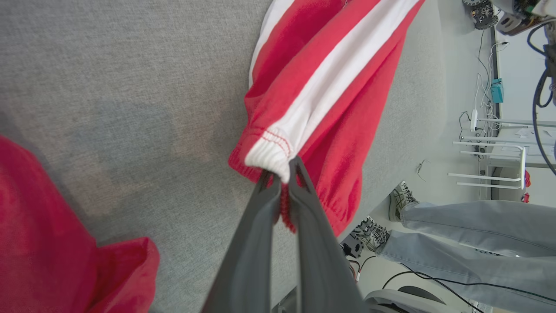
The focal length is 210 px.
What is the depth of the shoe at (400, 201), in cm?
90.6
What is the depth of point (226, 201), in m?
0.183
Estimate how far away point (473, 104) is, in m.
2.254
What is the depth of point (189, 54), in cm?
15.7
